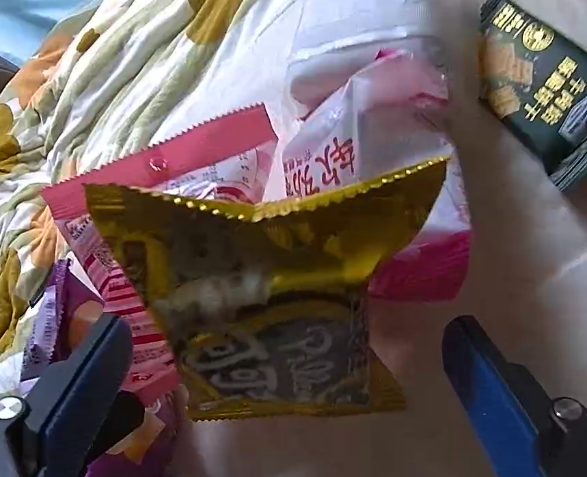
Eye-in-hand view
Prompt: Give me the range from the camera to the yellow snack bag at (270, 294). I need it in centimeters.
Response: It's 9.5 centimeters away.

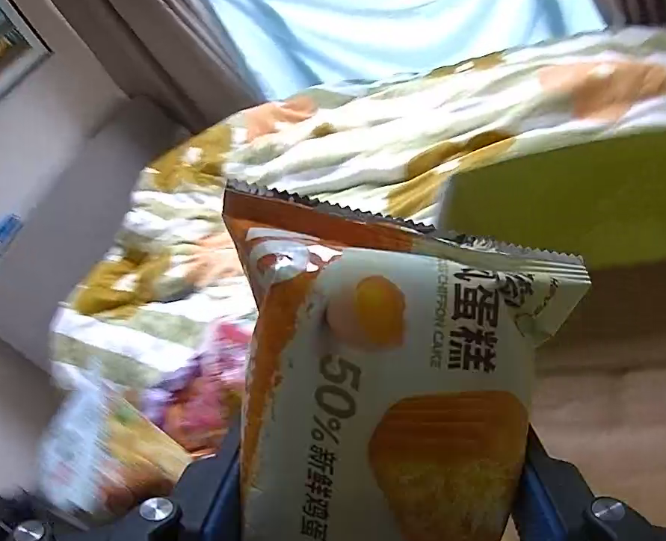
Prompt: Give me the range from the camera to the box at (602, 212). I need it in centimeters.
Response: It's 32.7 centimeters away.

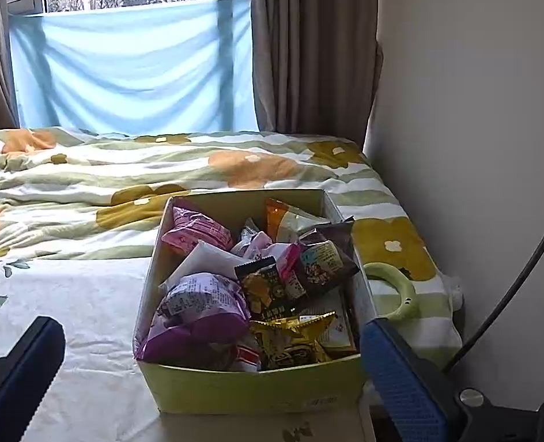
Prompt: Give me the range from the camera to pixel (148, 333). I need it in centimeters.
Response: It's 34.7 centimeters away.

